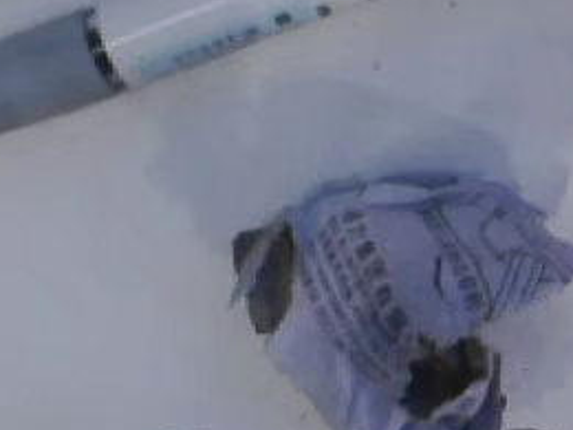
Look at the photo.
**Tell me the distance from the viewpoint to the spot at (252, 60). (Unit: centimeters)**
15.2 centimeters.

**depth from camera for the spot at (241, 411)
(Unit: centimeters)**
17.3 centimeters.

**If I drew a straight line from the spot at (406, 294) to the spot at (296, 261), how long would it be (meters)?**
0.021 meters.

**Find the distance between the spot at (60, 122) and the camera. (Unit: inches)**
6.2 inches.

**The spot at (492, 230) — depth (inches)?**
5.8 inches.

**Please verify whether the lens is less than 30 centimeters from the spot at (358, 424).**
Yes.

